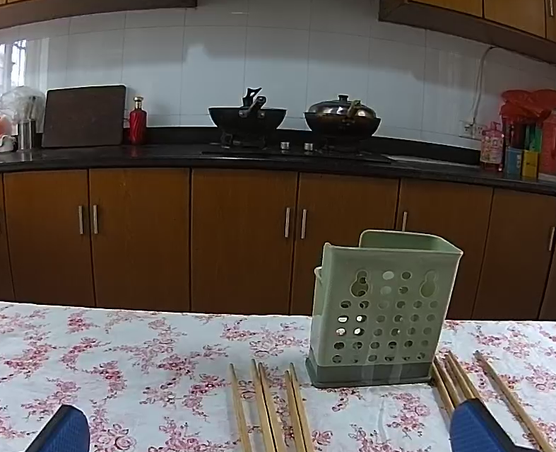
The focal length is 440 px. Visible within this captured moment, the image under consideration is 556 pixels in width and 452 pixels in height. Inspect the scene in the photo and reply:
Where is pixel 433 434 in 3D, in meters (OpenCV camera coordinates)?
(0.133, 0.171, 0.319)

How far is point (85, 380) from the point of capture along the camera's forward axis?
362 mm

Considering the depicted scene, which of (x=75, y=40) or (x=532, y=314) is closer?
(x=532, y=314)

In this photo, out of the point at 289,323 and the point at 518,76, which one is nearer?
the point at 289,323

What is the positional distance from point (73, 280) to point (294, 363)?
4.386ft

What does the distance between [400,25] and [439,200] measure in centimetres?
97.7

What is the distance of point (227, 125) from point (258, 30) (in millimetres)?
592

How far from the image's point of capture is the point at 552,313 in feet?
5.58

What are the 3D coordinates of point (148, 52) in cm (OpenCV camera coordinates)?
(-59.7, -82.9, 188.2)

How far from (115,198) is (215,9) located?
1.05 m

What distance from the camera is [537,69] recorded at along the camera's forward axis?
2.02 metres

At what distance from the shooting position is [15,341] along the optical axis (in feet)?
1.35

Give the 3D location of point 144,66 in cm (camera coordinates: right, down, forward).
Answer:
(-61.7, -76.5, 189.4)

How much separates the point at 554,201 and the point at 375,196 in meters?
0.83

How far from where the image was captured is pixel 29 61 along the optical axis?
1835 mm

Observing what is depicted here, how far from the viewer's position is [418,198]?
1542mm

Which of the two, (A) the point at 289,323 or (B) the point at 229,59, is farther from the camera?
(B) the point at 229,59

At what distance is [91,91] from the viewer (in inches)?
72.65

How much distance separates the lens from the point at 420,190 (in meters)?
1.54

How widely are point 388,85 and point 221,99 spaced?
2.604 ft

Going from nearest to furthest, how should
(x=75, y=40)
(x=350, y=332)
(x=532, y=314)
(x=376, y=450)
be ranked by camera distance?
1. (x=376, y=450)
2. (x=350, y=332)
3. (x=532, y=314)
4. (x=75, y=40)

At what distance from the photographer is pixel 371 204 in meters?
1.53

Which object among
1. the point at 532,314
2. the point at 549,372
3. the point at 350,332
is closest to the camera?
the point at 350,332
